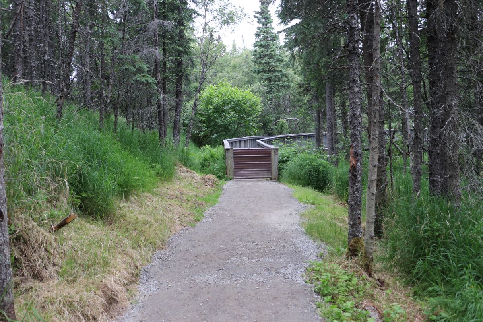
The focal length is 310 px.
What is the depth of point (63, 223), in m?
3.746
